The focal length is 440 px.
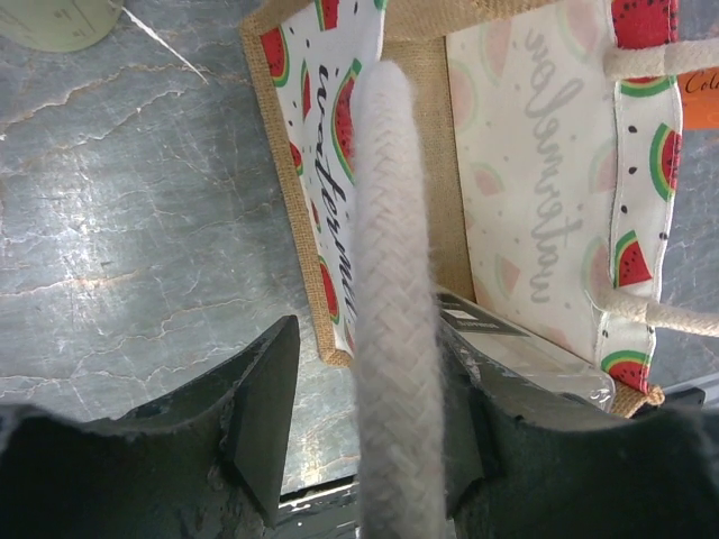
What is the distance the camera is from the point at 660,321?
197 mm

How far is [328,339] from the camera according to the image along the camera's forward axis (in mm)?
306

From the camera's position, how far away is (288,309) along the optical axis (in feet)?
0.97

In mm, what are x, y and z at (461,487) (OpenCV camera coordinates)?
(20, 47, 93)

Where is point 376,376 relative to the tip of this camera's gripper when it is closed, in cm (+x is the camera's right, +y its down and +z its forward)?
(0.5, 0.6, -4.8)

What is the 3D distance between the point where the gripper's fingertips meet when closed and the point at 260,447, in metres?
0.06

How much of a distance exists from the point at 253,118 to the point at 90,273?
127 mm

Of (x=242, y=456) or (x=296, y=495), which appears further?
(x=296, y=495)

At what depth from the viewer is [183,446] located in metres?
0.05

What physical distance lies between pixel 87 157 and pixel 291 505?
279 millimetres

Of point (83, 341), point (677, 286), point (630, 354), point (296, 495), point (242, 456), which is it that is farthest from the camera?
point (677, 286)

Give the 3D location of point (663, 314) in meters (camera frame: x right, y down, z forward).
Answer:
(0.134, 0.021, 0.197)

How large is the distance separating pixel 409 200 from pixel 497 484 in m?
0.07

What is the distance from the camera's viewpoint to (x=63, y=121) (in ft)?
0.72

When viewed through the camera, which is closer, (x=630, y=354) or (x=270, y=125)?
(x=630, y=354)

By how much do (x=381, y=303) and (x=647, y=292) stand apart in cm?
16.1

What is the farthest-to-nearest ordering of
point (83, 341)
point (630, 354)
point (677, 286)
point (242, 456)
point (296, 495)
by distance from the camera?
point (677, 286), point (296, 495), point (83, 341), point (630, 354), point (242, 456)

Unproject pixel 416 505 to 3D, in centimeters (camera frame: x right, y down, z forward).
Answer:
(1.0, 4.9, 9.1)

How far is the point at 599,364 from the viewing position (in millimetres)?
235

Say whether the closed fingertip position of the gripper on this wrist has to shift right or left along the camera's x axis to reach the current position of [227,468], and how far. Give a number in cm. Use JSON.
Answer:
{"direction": "left", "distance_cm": 2.0}

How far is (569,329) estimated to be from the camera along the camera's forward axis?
252 millimetres

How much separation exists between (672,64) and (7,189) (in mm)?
305

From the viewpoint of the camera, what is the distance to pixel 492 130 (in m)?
0.27

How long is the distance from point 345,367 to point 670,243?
0.36 metres

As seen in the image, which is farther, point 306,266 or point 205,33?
point 306,266

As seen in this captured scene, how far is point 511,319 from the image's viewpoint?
0.988 feet

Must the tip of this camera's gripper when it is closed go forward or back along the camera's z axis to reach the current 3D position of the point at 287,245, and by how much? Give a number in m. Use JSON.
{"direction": "forward", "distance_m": 0.135}
